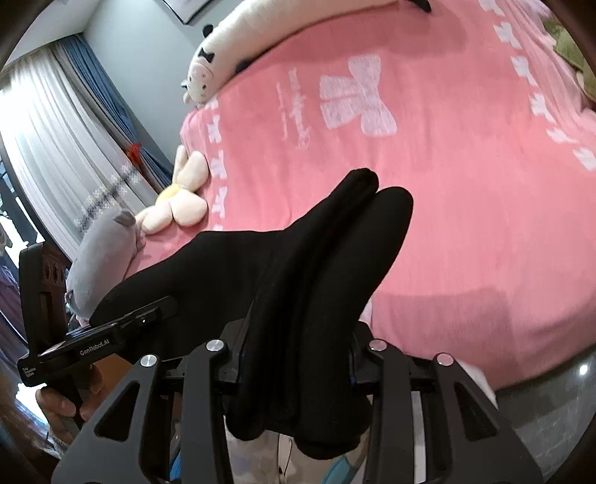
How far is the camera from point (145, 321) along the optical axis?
0.15 m

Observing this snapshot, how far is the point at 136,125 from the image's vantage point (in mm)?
1064

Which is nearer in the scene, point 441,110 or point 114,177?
point 441,110

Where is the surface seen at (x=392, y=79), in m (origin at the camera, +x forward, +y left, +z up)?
(0.492, -0.278, 0.470)

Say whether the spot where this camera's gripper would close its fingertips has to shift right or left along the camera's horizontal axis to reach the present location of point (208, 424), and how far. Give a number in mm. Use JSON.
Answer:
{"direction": "left", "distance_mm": 25}

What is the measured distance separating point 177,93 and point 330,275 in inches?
50.80

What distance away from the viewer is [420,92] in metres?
0.46

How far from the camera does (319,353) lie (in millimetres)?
81

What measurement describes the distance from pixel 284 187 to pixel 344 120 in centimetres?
27.5

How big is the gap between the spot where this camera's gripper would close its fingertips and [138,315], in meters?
0.14

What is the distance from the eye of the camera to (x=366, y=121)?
0.56 metres

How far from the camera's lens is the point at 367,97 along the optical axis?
547 millimetres

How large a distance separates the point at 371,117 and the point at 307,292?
62.8 cm

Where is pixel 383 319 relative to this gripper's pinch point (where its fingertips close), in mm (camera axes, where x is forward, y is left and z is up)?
(165, -123, -71)

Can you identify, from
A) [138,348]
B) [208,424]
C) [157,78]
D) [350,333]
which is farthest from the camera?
[157,78]

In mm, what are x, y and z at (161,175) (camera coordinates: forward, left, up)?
(1148, 797, 402)

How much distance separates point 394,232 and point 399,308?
0.23 meters

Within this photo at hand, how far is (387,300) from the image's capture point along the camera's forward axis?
12.23 inches

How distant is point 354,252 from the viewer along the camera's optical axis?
0.315 ft

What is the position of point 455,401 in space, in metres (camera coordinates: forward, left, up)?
(0.045, -0.050, -0.050)

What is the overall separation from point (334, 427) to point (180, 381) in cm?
6.1

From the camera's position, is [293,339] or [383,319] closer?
[293,339]

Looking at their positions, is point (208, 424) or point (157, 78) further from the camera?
point (157, 78)

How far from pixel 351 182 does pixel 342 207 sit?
0.01 meters

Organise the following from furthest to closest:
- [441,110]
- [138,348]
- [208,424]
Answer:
[441,110] > [138,348] > [208,424]

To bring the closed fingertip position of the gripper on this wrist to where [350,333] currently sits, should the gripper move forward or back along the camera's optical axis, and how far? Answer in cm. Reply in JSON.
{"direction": "back", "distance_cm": 4.2}

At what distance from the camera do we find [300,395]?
7.6 cm
